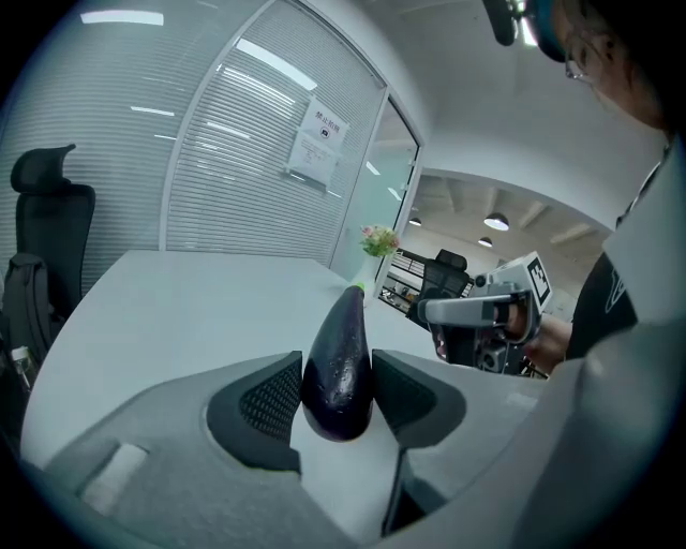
- Can the camera see the eggplant right now?
- yes
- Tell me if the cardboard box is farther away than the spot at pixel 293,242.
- not in frame
